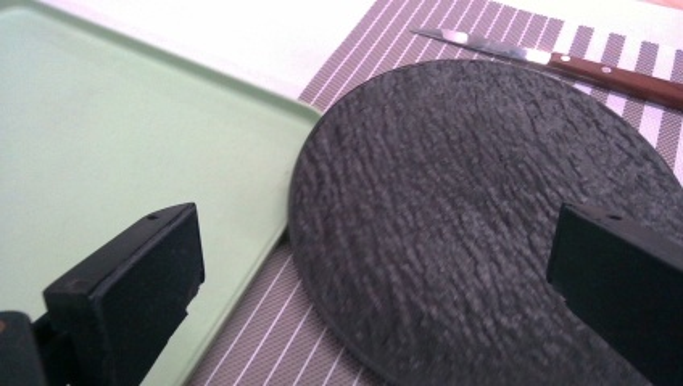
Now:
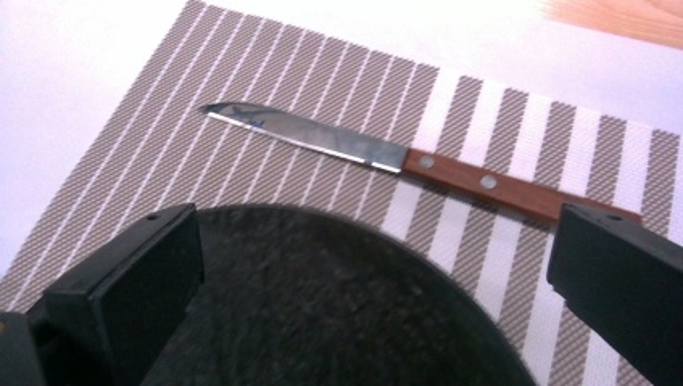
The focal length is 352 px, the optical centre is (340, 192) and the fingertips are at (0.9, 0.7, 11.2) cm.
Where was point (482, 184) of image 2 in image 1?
[603, 70]
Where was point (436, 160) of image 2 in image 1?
[571, 58]
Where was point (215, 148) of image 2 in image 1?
[422, 50]
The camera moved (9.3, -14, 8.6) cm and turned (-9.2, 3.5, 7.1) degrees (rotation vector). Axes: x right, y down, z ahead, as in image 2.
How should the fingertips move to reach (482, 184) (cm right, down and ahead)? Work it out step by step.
Same point in image 1: (603, 70)
Lens distortion: small
Without the rotation = (603, 70) rotated by (9.2, -3.5, -7.1) degrees = (569, -23)
Disparity in y = -23 − 184 = -207 px
Pixels from centre = -23 − 192 = -215 px
Depth = (focal length × move down − pixels from centre × move ahead) ÷ disparity = (352 × (-14) − (-215) × 8.6) ÷ (-207) = (-4928 − (-1849)) ÷ (-207) = -3079 ÷ (-207) = 14.9 cm
Right of the camera = (x − centre x) × depth ÷ focal length = (482 − 340) × 14.9 ÷ 352 = 6.0 cm
Down from the camera = (y − centre y) × depth ÷ focal length = (184 − 192) × 14.9 ÷ 352 = -0.3 cm
Offset = (right, down, depth) − fingertips = (6.0, -0.3, 14.9) − (0.9, 0.7, 11.2) = (5.1, -1.0, 3.7) cm
Between the fingers? no
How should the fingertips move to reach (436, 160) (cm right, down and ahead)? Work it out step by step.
Same point in image 1: (571, 58)
Lens distortion: small
Without the rotation = (571, 58) rotated by (9.2, -3.5, -7.1) degrees = (537, -33)
Disparity in y = -33 − 160 = -193 px
Pixels from centre = -33 − 192 = -225 px
Depth = (focal length × move down − pixels from centre × move ahead) ÷ disparity = (352 × (-14) − (-225) × 8.6) ÷ (-193) = (-4928 − (-1935)) ÷ (-193) = -2993 ÷ (-193) = 15.5 cm
Right of the camera = (x − centre x) × depth ÷ focal length = (436 − 340) × 15.5 ÷ 352 = 4.2 cm
Down from the camera = (y − centre y) × depth ÷ focal length = (160 − 192) × 15.5 ÷ 352 = -1.4 cm
Offset = (right, down, depth) − fingertips = (4.2, -1.4, 15.5) − (0.9, 0.7, 11.2) = (3.3, -2.1, 4.3) cm
Between the fingers? no
